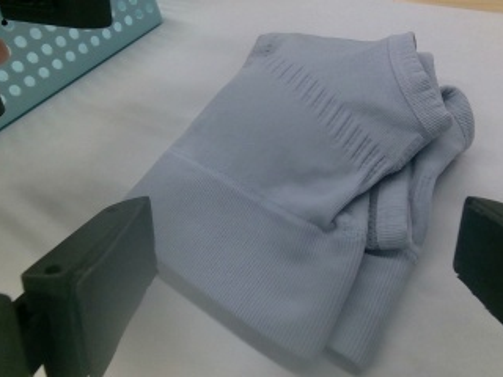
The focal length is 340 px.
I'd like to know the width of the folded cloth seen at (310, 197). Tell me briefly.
Probably around 0.140 m.
